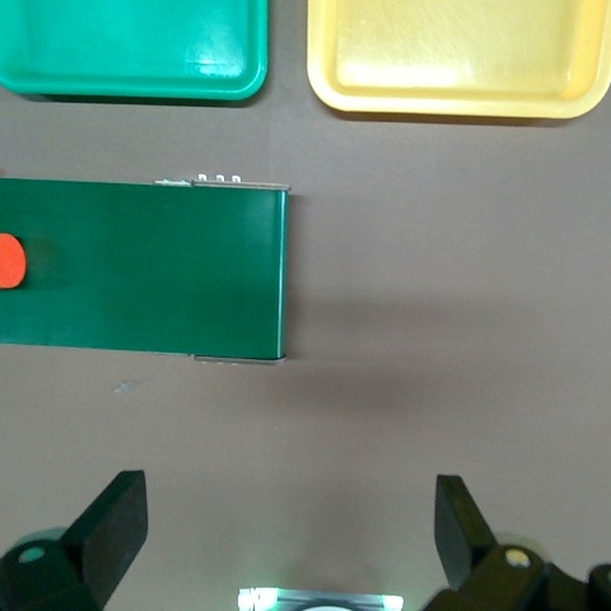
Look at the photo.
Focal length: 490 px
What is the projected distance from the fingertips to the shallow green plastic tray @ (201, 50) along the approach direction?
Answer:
321 millimeters
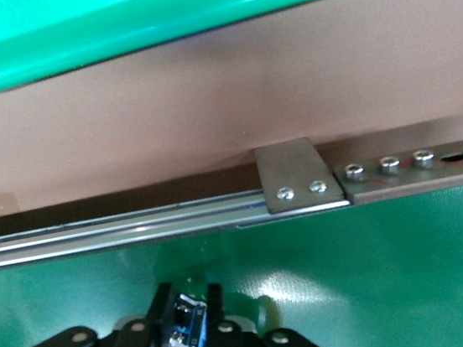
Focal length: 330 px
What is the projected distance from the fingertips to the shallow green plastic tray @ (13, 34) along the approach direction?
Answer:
26 millimeters
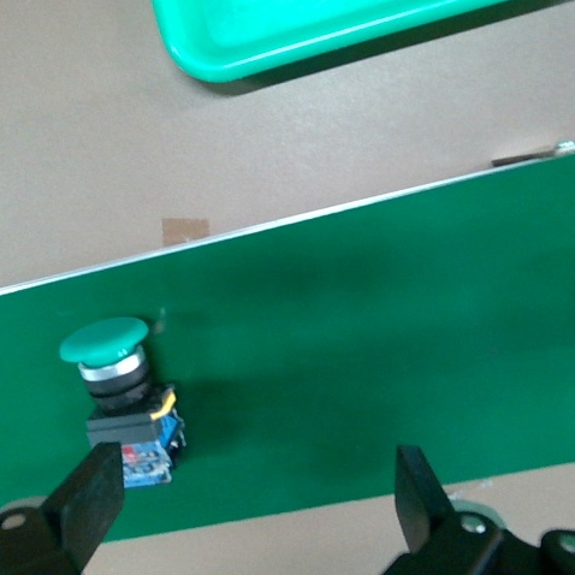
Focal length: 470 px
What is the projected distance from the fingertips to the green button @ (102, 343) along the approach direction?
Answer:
47 millimeters
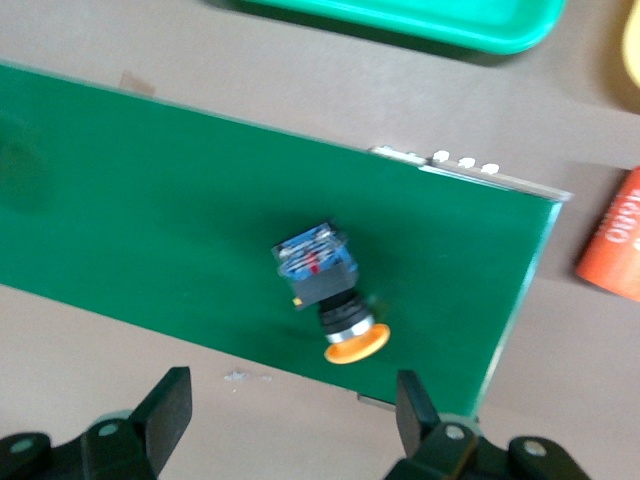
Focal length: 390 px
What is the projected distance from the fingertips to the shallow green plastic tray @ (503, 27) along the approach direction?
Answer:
105 millimeters
